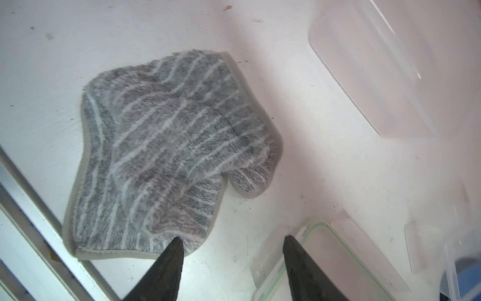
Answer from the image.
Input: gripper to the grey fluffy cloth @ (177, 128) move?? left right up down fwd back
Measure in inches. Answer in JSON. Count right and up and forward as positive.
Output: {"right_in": -1.7, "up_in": 1.8, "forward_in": 2.3}
